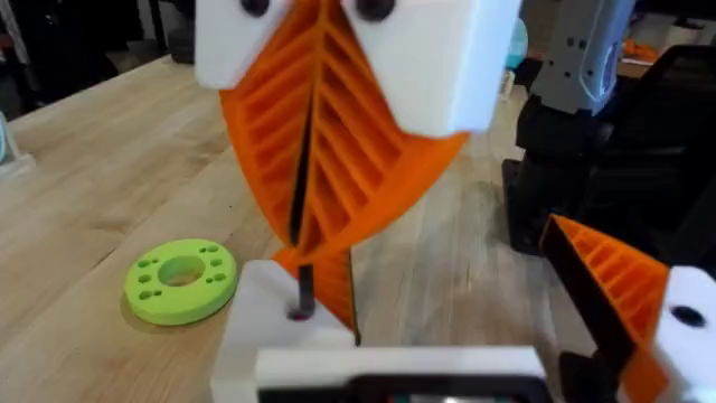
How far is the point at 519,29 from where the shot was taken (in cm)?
79.9

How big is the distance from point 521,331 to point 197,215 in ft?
1.119

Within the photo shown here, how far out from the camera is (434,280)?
38.9 cm

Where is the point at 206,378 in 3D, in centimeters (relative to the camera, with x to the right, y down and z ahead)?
(-10.6, 12.4, 29.1)

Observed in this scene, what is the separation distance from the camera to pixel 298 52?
0.131 metres

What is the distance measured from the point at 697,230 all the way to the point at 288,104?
0.229 m

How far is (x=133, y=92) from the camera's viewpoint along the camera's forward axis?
702 millimetres

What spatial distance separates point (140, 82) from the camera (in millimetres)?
744

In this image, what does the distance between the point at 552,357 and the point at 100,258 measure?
0.407 m

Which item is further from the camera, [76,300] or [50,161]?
[50,161]

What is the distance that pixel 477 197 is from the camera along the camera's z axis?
51.6 centimetres

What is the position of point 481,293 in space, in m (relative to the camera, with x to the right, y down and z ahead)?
(0.118, 0.083, 0.380)

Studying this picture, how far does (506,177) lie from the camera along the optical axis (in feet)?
1.788

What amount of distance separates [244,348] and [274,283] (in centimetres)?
4.1

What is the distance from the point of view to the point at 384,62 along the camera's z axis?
10.7 centimetres

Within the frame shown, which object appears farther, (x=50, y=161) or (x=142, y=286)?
(x=50, y=161)

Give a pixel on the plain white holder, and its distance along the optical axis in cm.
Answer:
[274, 325], 10.7 cm

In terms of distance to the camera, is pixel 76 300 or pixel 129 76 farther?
pixel 129 76
